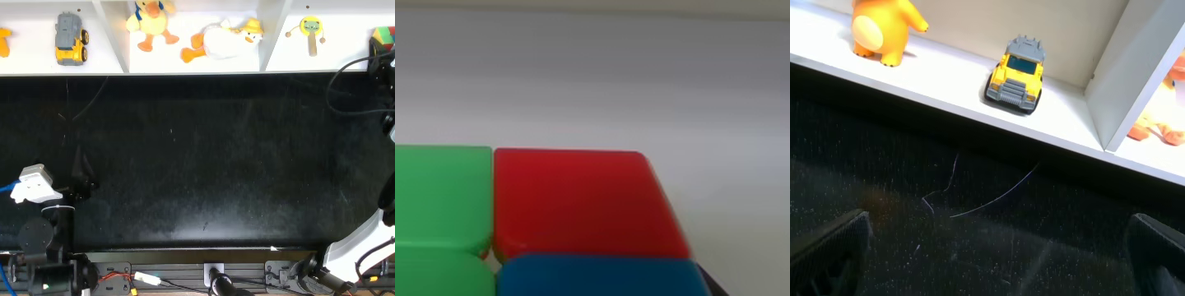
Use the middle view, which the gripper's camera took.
- distance from camera to pixel (705, 50): 8.8 inches
- more distant: pixel (489, 224) or pixel (540, 18): Pixel (540, 18)
- range to pixel (440, 0): 8.3 inches
- pixel (553, 50) depth from viewpoint: 8.3 inches
- lens-to-pixel (657, 257) distance: 2.9 inches
- pixel (774, 213) observed depth: 6.7 inches
